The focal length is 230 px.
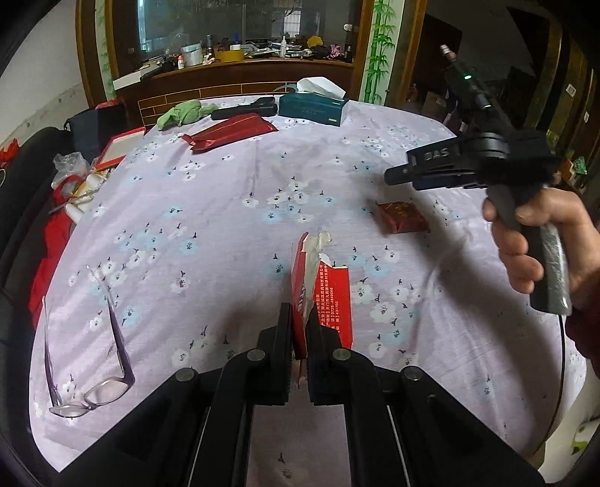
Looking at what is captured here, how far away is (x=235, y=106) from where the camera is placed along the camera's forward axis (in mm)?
506

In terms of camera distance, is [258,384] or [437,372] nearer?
[258,384]

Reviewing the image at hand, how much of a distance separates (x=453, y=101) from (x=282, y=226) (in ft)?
11.492

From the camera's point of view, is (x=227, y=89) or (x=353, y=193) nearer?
(x=353, y=193)

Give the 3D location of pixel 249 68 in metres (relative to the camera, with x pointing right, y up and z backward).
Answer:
(-0.211, 0.778, -0.749)

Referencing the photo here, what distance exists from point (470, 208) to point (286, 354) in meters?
0.403

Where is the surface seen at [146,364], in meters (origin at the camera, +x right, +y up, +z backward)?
(-0.137, -0.104, -0.155)

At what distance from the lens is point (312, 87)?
1.421 ft

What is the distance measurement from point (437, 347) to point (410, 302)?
0.185ft

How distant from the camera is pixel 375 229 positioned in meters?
0.267

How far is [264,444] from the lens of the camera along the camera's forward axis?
12.8 cm

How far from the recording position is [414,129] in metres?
0.514

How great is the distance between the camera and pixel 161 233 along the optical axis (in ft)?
0.802

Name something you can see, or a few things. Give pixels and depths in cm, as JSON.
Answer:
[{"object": "teal tissue box", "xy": [313, 105], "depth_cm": 42.7}, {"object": "floral tablecloth", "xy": [225, 225], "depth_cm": 25.7}, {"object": "long red foil pouch", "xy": [231, 131], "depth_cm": 38.0}, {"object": "torn red paper packet", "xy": [321, 289], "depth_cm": 14.3}, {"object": "black case", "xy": [246, 109], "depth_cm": 45.6}, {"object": "green cloth", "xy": [186, 112], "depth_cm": 41.5}]

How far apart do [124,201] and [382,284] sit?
0.375 m

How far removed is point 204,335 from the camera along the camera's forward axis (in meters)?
0.180

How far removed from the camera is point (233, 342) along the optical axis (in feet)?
0.587
